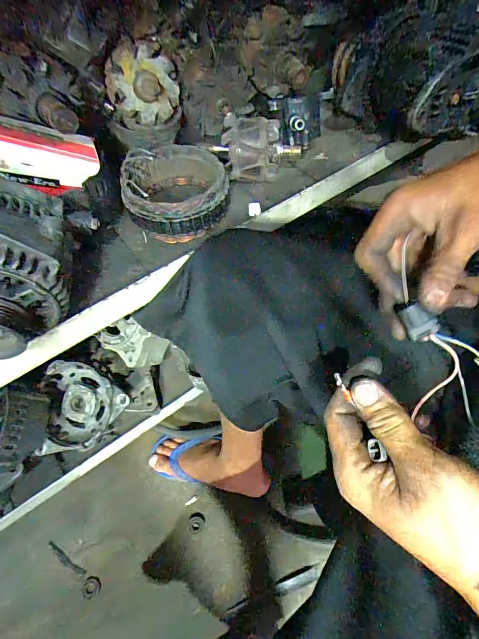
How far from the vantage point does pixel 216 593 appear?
2.012 ft

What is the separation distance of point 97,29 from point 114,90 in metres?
0.061

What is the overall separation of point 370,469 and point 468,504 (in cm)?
5.1

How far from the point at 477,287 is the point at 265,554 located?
60.6cm

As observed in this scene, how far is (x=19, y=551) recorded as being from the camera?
2.256 ft

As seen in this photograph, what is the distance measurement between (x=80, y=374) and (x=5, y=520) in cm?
28.3

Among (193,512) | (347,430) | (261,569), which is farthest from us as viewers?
(193,512)

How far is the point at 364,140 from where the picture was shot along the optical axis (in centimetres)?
55.4

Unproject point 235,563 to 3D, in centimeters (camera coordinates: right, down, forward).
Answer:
(-0.6, 44.2, 63.6)

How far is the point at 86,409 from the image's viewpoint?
1.911 feet

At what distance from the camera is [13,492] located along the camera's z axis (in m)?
0.594

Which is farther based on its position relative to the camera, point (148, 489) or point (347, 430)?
point (148, 489)

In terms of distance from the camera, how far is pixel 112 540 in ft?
2.226

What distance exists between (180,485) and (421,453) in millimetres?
636

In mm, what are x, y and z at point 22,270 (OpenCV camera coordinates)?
(-182, -41, 309)

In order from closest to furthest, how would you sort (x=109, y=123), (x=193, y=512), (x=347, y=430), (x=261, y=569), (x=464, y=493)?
(x=464, y=493)
(x=347, y=430)
(x=109, y=123)
(x=261, y=569)
(x=193, y=512)

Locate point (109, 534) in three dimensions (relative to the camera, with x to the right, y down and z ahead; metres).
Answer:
(-0.250, 0.415, 0.685)

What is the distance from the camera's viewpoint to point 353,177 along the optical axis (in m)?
0.524

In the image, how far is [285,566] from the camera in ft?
2.070

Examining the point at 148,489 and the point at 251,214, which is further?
the point at 148,489

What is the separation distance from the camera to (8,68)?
41.0 cm

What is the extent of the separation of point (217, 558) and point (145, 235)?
581 millimetres

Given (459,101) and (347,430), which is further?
(459,101)
